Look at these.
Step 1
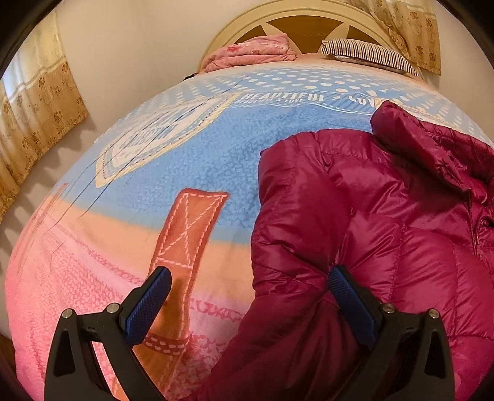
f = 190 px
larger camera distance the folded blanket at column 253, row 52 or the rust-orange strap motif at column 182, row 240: the folded blanket
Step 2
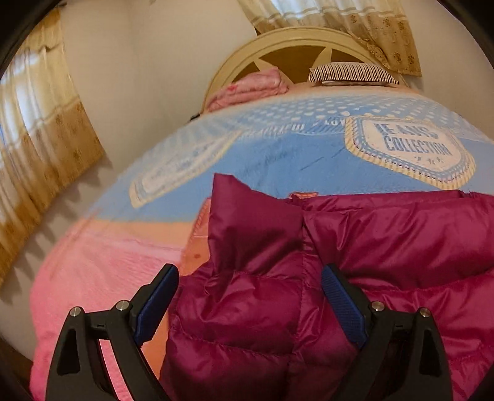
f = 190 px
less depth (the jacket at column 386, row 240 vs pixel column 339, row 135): the jacket at column 386, row 240
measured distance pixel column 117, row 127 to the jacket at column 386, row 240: 1.860 m
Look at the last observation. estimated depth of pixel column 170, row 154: 0.567 m
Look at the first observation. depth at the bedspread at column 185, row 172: 0.192 m
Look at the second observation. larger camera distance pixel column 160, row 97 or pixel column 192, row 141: pixel column 160, row 97
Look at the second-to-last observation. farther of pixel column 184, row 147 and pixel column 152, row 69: pixel column 152, row 69
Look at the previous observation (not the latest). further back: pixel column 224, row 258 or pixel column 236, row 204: pixel column 236, row 204
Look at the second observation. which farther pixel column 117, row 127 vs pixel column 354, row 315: pixel column 117, row 127
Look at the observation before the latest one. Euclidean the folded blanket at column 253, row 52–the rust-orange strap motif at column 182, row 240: 1.106 m
